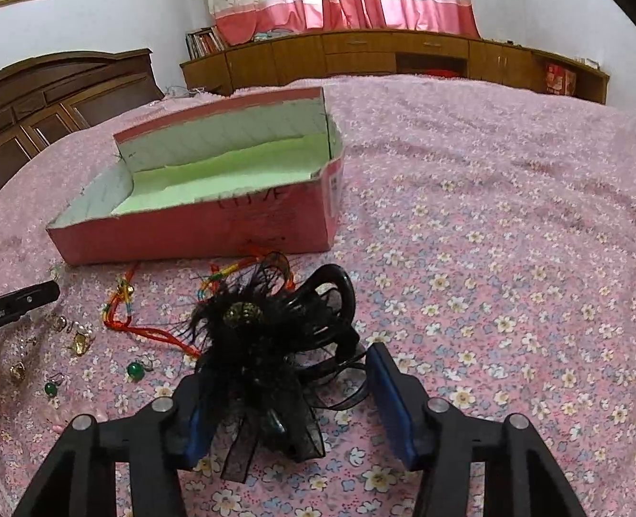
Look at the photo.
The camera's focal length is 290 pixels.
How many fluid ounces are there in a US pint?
16 US fluid ounces
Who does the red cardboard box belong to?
I can't tell from the photo who owns the box.
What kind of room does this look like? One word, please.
Bedroom
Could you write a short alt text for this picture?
A gripper reaches toward a black ribbon hair accessory near an open red box and scattered jewelry on a floral bedspread.
Is it the spot at pixel [397, 36] or the spot at pixel [548, 289] that's farther from the camera?
The spot at pixel [397, 36]
